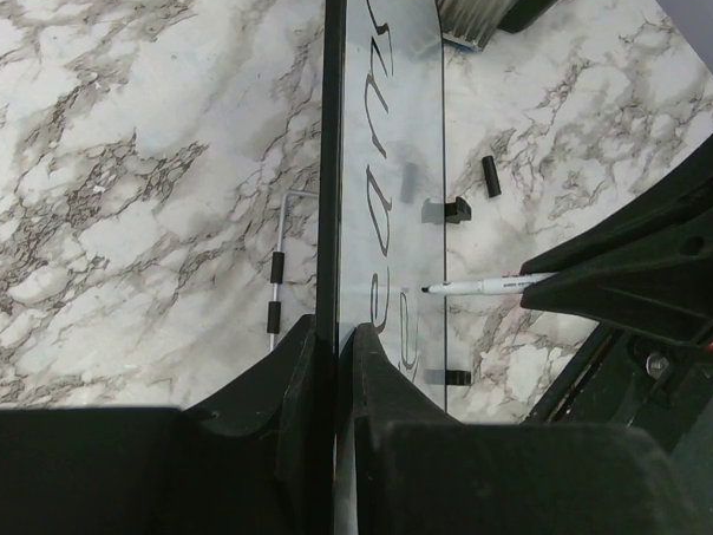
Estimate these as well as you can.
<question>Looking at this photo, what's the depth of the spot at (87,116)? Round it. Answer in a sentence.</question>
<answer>It's about 36 centimetres away.</answer>
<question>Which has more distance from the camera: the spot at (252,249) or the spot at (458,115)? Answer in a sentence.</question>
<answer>That's the spot at (458,115).</answer>
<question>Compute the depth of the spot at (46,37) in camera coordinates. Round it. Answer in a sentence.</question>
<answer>I'd estimate 36 centimetres.</answer>
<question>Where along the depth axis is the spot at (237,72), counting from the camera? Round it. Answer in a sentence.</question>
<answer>The spot at (237,72) sits about 41 centimetres away.</answer>
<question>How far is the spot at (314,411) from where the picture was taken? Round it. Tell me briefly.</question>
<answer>About 11 centimetres.</answer>
